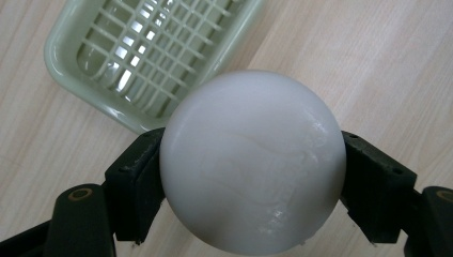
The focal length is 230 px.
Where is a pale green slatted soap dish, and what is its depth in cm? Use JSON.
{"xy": [134, 50], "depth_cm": 14.6}
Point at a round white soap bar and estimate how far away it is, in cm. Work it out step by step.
Position in the image: (253, 153)
Endpoints: (160, 162), (345, 162)
Apparent span = 345 − 160 = 185 px
Physical span ≈ 6.2 cm
Distance = focal length × physical span ÷ apparent span = 230 × 6.2 ÷ 185 = 7.7 cm
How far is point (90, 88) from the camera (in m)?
0.124
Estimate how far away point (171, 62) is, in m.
0.148
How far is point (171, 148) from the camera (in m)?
0.076
